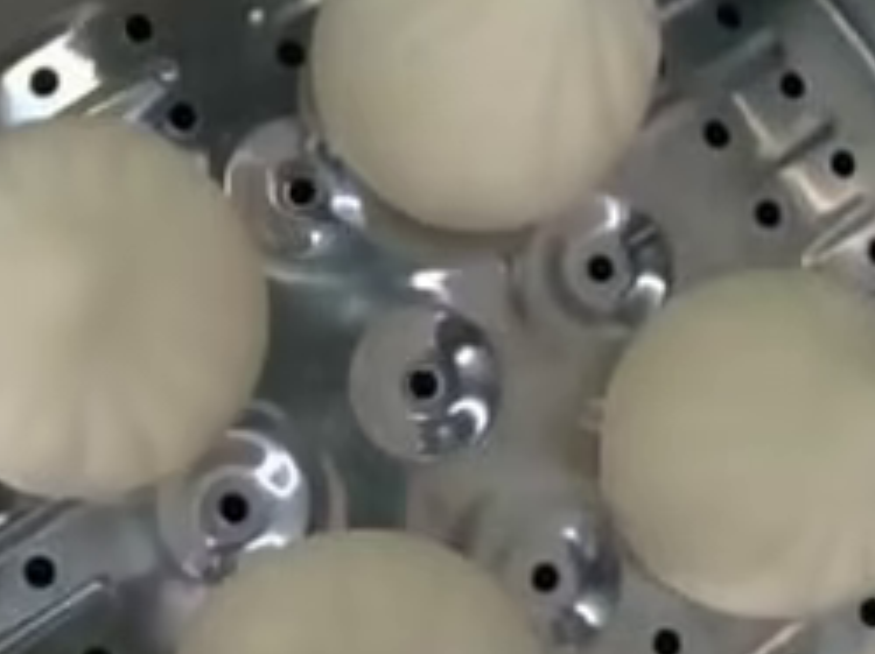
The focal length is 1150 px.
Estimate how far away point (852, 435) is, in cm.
21.9
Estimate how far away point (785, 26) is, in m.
0.271
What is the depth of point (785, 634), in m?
0.261
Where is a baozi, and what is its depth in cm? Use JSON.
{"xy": [78, 306], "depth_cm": 20.4}
